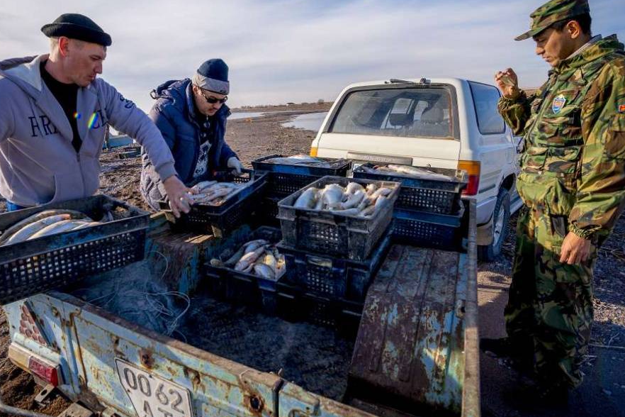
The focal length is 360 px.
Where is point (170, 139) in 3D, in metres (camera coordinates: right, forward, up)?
(-1.35, 3.29, 0.65)

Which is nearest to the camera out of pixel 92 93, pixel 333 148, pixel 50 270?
pixel 50 270

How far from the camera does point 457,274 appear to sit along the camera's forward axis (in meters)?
2.40

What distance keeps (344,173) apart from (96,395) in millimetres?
2852

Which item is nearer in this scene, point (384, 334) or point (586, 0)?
point (384, 334)

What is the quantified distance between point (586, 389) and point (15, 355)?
4.02m

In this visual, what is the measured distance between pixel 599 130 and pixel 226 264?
2.60 m

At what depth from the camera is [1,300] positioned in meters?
1.51

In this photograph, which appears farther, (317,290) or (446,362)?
(317,290)

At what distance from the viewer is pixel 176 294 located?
2.48 metres

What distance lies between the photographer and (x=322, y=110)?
65709mm

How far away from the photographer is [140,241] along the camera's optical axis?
2112 millimetres

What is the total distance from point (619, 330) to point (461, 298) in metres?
2.82

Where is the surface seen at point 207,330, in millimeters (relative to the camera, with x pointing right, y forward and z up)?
(-692, 2317, -787)

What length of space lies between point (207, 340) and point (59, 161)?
1482 mm

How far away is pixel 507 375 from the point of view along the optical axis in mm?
3231

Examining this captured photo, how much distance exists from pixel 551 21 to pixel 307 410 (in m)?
2.96

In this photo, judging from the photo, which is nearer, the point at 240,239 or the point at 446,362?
the point at 446,362

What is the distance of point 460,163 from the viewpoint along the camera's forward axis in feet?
13.2

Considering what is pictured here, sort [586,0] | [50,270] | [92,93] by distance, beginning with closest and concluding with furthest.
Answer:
1. [50,270]
2. [92,93]
3. [586,0]

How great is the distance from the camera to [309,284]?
236 centimetres

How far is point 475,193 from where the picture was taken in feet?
13.2

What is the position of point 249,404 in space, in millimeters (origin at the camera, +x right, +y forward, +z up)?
(-241, 1340, -716)
